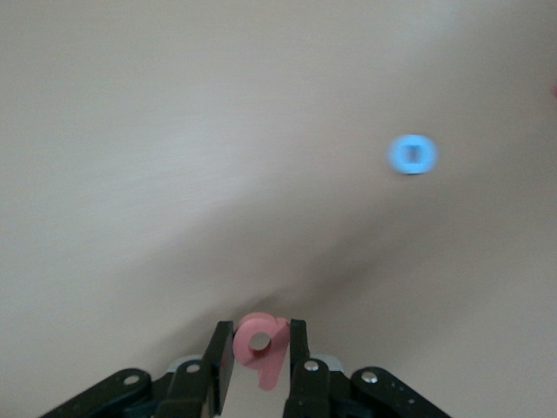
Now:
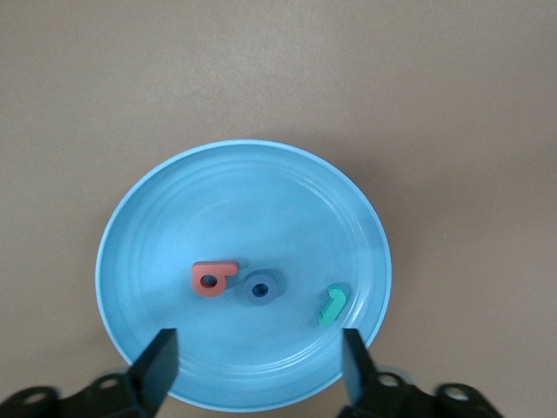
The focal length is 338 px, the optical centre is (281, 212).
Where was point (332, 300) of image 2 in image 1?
out of view
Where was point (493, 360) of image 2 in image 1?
out of view
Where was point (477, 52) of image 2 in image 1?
[111, 270]
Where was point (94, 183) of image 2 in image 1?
out of view
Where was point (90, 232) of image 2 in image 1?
out of view
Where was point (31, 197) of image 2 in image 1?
out of view
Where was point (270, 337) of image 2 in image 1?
out of view
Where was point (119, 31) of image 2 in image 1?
out of view
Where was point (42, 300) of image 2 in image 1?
out of view
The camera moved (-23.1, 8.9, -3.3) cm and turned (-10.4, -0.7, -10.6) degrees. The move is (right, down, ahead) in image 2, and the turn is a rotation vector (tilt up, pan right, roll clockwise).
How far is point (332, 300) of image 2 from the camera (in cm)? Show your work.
Match in image 1: out of view, so can't triangulate
Depth by eye ≈ 24.7 cm
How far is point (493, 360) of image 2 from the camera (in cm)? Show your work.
Match in image 1: out of view, so can't triangulate
Depth by eye ≈ 28.5 cm
